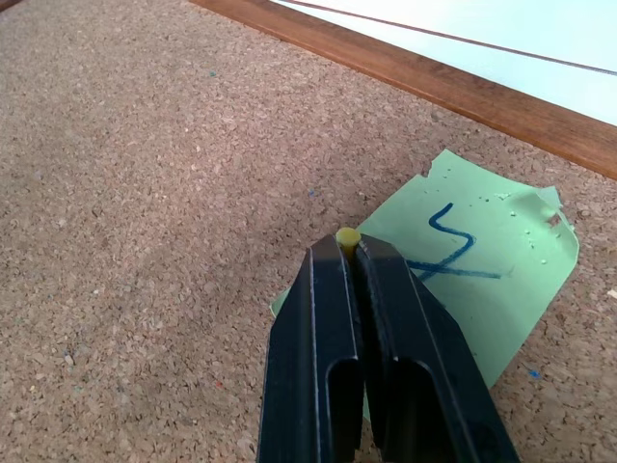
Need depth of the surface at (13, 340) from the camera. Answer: 4.3 inches.
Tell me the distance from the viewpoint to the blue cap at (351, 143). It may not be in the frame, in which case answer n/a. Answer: n/a
